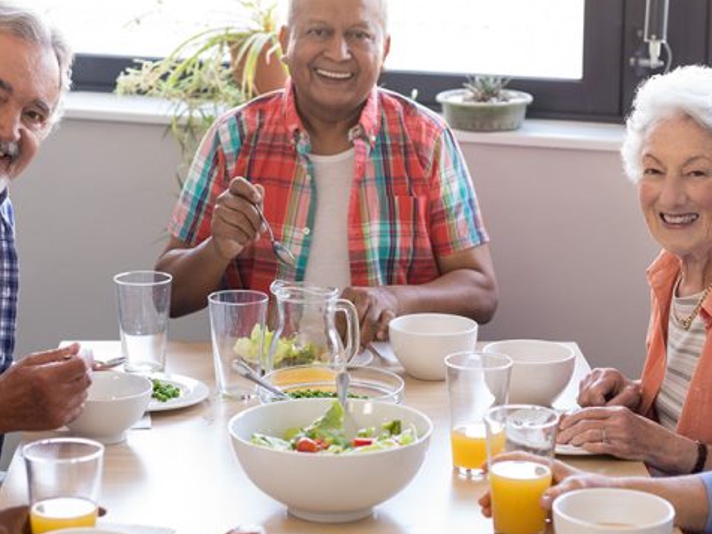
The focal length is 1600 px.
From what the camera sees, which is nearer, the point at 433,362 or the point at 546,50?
the point at 433,362

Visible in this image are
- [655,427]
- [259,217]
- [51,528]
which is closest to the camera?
[51,528]

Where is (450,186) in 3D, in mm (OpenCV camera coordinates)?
(193, -165, 3252)

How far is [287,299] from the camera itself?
2451 mm

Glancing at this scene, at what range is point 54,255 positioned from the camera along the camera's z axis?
3.86m

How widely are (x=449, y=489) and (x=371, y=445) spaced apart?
178mm

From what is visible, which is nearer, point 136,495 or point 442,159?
point 136,495

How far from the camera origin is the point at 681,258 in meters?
2.56

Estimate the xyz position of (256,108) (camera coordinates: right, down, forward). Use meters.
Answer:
(-0.20, -0.33, 3.27)

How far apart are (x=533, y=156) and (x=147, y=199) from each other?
3.03 ft

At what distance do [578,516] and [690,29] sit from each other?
7.00 feet

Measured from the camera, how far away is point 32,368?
2181 millimetres

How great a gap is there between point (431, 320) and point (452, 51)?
1324mm

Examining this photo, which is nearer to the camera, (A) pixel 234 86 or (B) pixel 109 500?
(B) pixel 109 500

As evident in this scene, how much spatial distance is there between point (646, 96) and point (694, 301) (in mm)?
333

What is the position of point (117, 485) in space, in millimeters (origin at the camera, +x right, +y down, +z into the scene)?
(-316, 289, 2115)

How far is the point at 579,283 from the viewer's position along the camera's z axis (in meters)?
3.64

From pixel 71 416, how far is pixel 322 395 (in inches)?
14.6

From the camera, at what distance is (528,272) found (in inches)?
144

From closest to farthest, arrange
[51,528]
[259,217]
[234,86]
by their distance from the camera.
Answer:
[51,528]
[259,217]
[234,86]

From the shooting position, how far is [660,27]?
368cm

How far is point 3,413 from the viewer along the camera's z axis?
2.21 metres

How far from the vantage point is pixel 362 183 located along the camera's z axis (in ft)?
10.5
